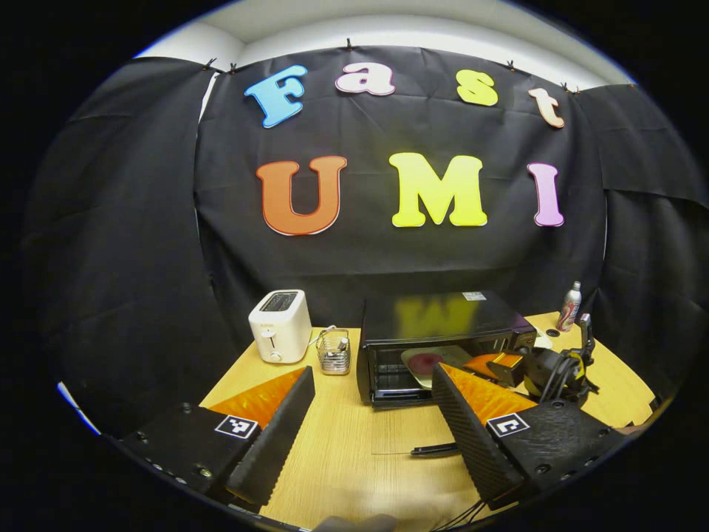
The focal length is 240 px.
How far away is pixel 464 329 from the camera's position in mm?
357

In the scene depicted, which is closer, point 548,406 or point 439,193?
point 548,406

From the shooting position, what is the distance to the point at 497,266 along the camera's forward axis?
73.1 centimetres

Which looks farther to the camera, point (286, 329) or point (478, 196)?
point (478, 196)

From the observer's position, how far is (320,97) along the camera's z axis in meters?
0.647

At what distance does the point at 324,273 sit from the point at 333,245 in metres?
0.110

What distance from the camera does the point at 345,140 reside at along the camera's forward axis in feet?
2.268

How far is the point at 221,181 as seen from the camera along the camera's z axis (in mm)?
706

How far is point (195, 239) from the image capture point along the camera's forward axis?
0.679 m

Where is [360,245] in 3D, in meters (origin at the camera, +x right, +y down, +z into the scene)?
(0.020, -0.075, 0.762)

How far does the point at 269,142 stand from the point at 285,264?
49.7 cm

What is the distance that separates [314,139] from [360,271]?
1.775 feet

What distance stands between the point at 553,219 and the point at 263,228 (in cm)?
109.0

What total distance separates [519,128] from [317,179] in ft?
2.728

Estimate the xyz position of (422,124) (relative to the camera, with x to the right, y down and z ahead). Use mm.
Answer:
(225, -569, 666)

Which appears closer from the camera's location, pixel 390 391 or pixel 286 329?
pixel 390 391

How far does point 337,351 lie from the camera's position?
54.7 cm

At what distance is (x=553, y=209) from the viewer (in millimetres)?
655

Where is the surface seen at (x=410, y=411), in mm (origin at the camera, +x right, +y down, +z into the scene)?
(105, 332, 381)

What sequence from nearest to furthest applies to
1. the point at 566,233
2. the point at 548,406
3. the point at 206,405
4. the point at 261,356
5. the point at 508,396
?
1. the point at 548,406
2. the point at 508,396
3. the point at 206,405
4. the point at 261,356
5. the point at 566,233

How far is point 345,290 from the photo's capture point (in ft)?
2.580

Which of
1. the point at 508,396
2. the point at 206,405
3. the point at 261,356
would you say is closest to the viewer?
the point at 508,396

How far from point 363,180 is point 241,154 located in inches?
18.23
